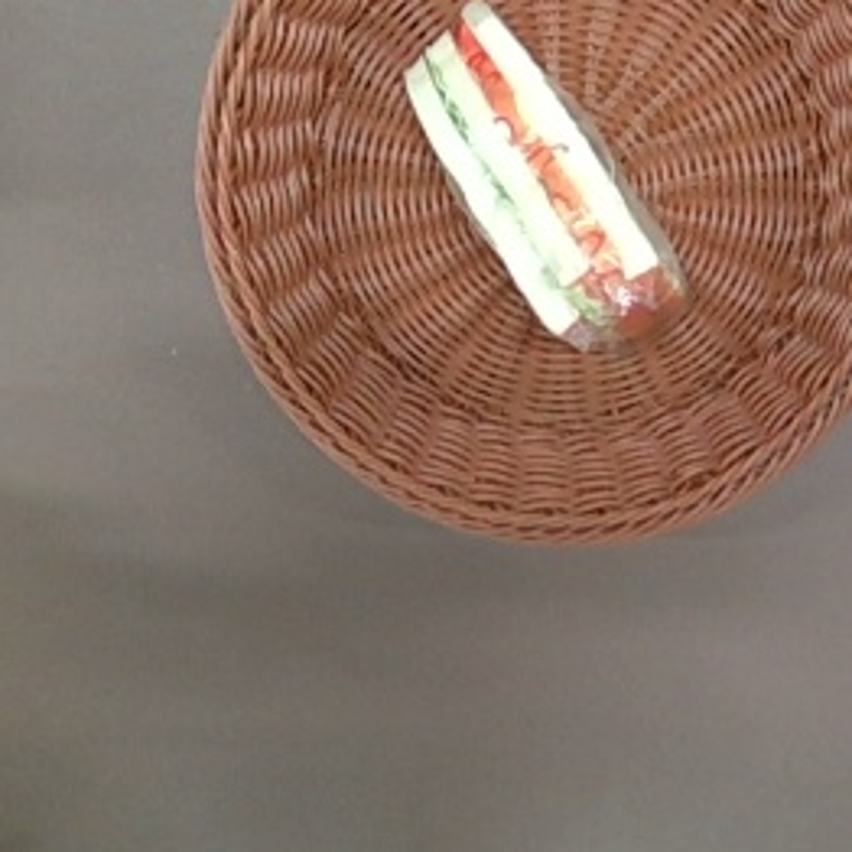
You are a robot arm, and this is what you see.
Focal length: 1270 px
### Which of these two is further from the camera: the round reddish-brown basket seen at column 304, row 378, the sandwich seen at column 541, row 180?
round reddish-brown basket

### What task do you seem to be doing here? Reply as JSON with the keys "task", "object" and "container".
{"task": "picking up or placing food", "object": "sandwich", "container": "round wicker basket"}

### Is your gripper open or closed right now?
Can't tell; no gripper visible

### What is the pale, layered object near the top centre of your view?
A wrapped sandwich

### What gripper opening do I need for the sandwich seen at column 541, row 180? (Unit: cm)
5.3

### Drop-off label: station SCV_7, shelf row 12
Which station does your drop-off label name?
The label names station SCV_7.

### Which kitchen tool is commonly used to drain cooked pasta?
A colander

